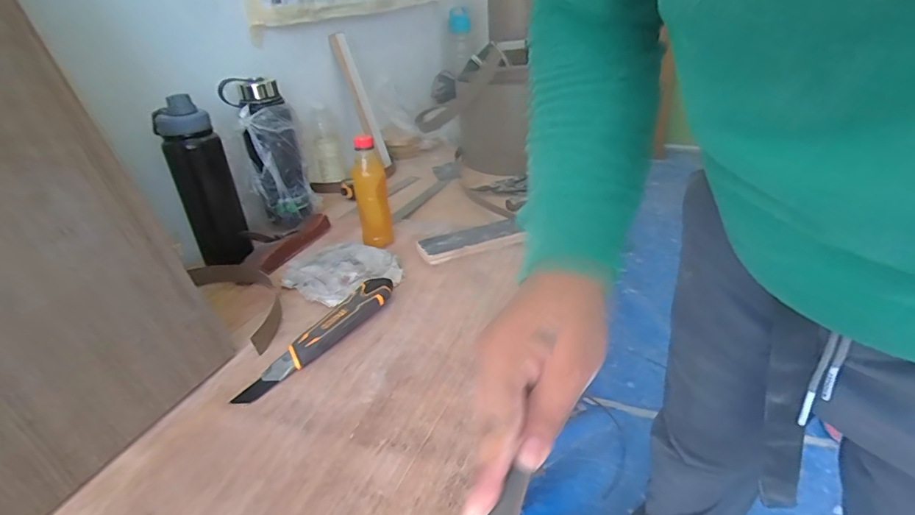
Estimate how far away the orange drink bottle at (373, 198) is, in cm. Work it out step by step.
Opposite edges: (364, 134), (379, 248)
Actual size ≈ 18.3 cm
Size in the image = √((379 − 364)² + (248 − 134)²) = 115 px
Focal length ≈ 470 px
Depth = focal length × actual size / size in the image = 470 × 18.3 / 115 = 74.8 cm
